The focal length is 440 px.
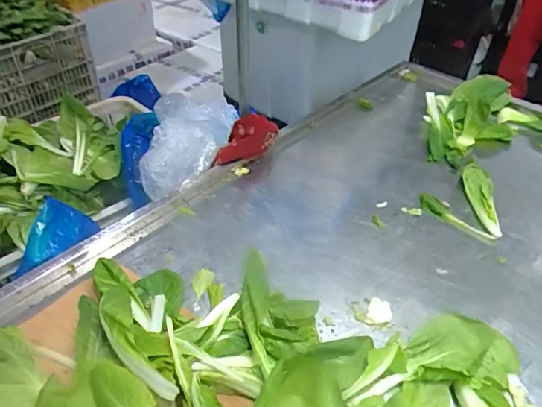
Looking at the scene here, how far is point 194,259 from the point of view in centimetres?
63.1

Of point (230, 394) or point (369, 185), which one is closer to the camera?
point (230, 394)

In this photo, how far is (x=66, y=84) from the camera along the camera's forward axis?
1.357 meters

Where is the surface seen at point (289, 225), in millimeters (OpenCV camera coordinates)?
(28, 34, 677)

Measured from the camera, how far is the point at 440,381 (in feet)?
1.557

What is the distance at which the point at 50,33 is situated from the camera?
1.233 metres

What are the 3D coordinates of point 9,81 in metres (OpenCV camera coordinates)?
(-0.729, -0.339, 1.233)

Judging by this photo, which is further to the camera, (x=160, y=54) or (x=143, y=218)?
(x=160, y=54)

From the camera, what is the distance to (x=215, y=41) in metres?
2.040

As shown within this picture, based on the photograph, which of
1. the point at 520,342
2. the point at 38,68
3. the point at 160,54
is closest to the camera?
the point at 520,342

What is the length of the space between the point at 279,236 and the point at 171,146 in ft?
0.795

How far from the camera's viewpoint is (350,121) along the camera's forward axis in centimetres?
93.4

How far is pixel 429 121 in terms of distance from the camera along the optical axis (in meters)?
0.867

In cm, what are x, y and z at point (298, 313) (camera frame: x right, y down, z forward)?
(3.2, 13.0, 52.5)

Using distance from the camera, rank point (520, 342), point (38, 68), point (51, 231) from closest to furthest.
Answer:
point (520, 342), point (51, 231), point (38, 68)

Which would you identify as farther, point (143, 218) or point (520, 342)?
point (143, 218)

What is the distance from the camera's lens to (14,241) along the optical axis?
768 mm

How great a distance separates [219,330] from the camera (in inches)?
19.30

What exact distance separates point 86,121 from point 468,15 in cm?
130.2

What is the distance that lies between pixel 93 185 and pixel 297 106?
0.700 metres

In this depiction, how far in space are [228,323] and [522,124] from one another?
0.731m

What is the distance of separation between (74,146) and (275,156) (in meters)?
0.418

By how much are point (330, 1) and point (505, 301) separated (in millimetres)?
610
